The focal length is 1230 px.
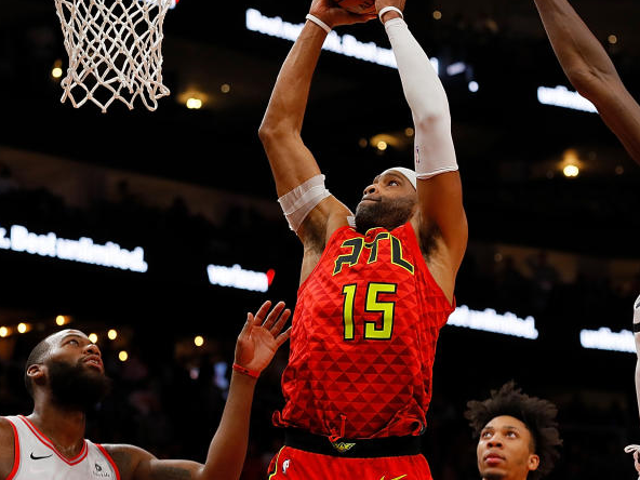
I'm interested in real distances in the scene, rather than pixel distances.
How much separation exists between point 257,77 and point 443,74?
131 inches

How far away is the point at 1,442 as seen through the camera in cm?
503

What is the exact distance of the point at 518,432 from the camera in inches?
243

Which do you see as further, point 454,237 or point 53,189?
point 53,189

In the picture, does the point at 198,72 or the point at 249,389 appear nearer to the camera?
the point at 249,389

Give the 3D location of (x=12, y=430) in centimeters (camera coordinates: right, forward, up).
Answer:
(-126, 510, -78)

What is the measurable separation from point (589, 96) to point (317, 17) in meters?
1.24

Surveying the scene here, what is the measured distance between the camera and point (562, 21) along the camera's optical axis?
4151 millimetres

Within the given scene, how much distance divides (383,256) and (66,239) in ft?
41.3

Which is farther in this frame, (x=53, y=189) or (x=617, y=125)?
(x=53, y=189)

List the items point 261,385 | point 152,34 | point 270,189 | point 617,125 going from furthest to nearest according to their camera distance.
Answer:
point 270,189, point 261,385, point 152,34, point 617,125

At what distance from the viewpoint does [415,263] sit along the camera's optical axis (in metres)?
4.34

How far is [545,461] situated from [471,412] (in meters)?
0.45

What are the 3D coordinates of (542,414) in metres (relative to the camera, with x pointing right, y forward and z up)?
(1.14, 6.32, -0.90)

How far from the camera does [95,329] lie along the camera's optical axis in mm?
20141

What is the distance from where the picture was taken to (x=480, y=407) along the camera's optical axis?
6.44 meters

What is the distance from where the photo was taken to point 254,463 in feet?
46.9

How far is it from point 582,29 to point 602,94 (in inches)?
9.7

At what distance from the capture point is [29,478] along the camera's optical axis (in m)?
5.00

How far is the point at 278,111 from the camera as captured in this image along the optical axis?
467 centimetres

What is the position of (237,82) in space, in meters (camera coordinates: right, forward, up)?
(-1.49, 22.29, 2.84)

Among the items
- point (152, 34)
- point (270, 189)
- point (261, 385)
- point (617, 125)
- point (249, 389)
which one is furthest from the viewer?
point (270, 189)

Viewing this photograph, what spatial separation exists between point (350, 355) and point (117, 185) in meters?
17.3
